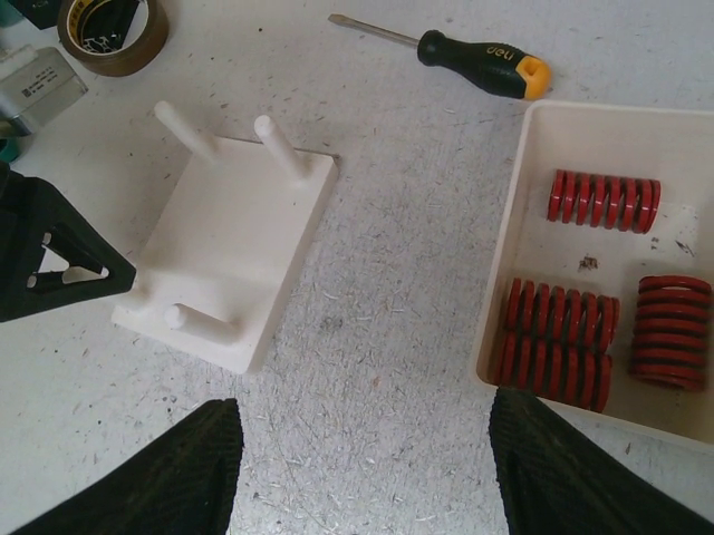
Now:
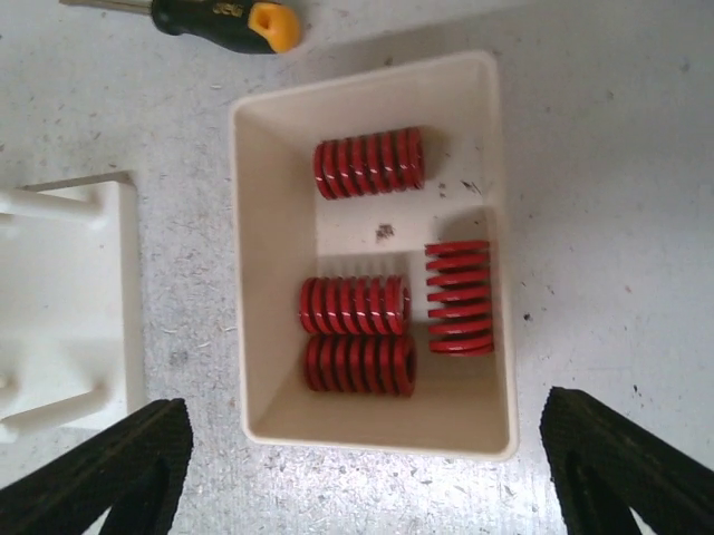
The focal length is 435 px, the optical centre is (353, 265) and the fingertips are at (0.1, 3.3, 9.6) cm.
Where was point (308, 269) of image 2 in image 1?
[509, 274]
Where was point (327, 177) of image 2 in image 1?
[564, 198]
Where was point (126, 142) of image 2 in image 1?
[347, 129]
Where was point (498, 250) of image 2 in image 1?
out of view
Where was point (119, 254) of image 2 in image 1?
[309, 215]
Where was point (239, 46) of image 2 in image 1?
[488, 85]
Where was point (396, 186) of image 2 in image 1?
[626, 222]
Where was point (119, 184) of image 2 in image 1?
[334, 159]
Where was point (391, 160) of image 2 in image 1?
[634, 199]
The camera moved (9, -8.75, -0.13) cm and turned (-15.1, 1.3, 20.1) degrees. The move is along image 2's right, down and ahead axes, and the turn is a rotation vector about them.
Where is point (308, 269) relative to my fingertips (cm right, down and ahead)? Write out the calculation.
Same point in image 1: (509, 274)
Lens distortion: small
Corrected for the turn = (509, 274) rotated by (15.1, -1.3, -20.1) degrees = (478, 104)
Disparity in x = 478 - 308 = 170 px
Pixels from centre = 478 - 353 = 125 px
Depth = (focal length × move right - pixels from centre × move ahead) / disparity = (435 × 9 - 125 × (-0.13)) / 170 = (3915 - (-16.25)) / 170 = 3931.25 / 170 = 23.1 cm
Right of the camera = (x - centre x) × depth / focal length = (308 - 353) × 23.1 / 435 = -2.4 cm
Down from the camera = (y - centre y) × depth / focal length = (269 - 265) × 23.1 / 435 = 0.2 cm
Offset = (right, down, depth) - fingertips = (-2.4, 0.2, 23.1) - (0.1, 3.3, 9.6) = (-2.5, -3.1, 13.5) cm
Between the fingers? no
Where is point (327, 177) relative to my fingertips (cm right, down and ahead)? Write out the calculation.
Same point in image 1: (564, 198)
Lens distortion: small
Corrected for the turn = (564, 198) rotated by (15.1, -1.3, -20.1) degrees = (513, 0)
Disparity in x = 513 - 327 = 186 px
Pixels from centre = 513 - 353 = 160 px
Depth = (focal length × move right - pixels from centre × move ahead) / disparity = (435 × 9 - 160 × (-0.13)) / 186 = (3915 - (-20.8)) / 186 = 3935.8 / 186 = 21.2 cm
Right of the camera = (x - centre x) × depth / focal length = (327 - 353) × 21.2 / 435 = -1.3 cm
Down from the camera = (y - centre y) × depth / focal length = (177 - 265) × 21.2 / 435 = -4.3 cm
Offset = (right, down, depth) - fingertips = (-1.3, -4.3, 21.2) - (0.1, 3.3, 9.6) = (-1.4, -7.6, 11.6) cm
Between the fingers? no
